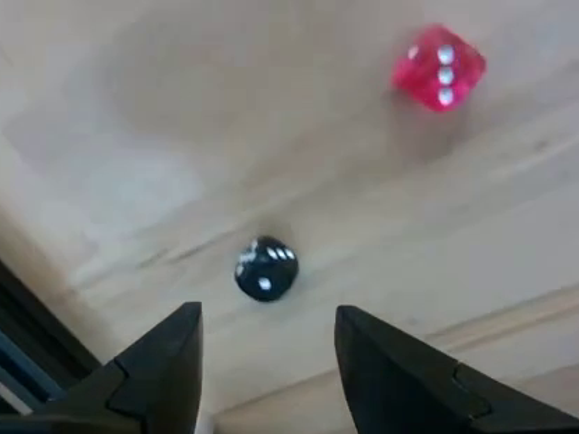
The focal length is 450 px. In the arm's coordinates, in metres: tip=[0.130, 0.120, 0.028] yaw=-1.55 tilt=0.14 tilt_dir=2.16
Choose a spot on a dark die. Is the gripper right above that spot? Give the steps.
Dark die: at (269, 262)
Going straight down, the gripper lands at: (272, 277)
Offset right in the picture ≈ -0.001 m
Offset up in the picture ≈ 0.005 m
Picture right, in the arm's axes = (cos(yaw), sin(yaw)) = (cos(-1.55), sin(-1.55)) = (0.021, -1.000)
Picture up, in the arm's axes = (-sin(yaw), cos(yaw)) = (1.000, 0.021)
Move = offset right · picture right + offset up · picture up = -0.001 · (0.021, -1.000) + 0.005 · (1.000, 0.021) = (0.005, 0.001) m
Target = tip + move = (0.130, 0.120) + (0.005, 0.001) = (0.135, 0.121) m
Length of the move = √(0.005² + 0.001²) = 0.005 m
Lined up (within 0.02 m)? 0.005 < 0.02, so yes
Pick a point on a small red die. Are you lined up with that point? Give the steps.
Small red die: at (441, 67)
Going straight down, the gripper lands at: (272, 277)
Offset right in the picture ≈ 0.033 m
Offset up in the picture ≈ 0.059 m
Picture right, in the arm's axes = (cos(yaw), sin(yaw)) = (cos(-1.55), sin(-1.55)) = (0.021, -1.000)
Picture up, in the arm's axes = (-sin(yaw), cos(yaw)) = (1.000, 0.021)
Move = offset right · picture right + offset up · picture up = 0.033 · (0.021, -1.000) + 0.059 · (1.000, 0.021) = (0.060, -0.032) m
Target = tip + move = (0.130, 0.120) + (0.060, -0.032) = (0.190, 0.088) m
Length of the move = √(0.060² + (-0.032)²) = 0.068 m
Lined up (within 0.02 m)? 0.068 ≥ 0.02, so no
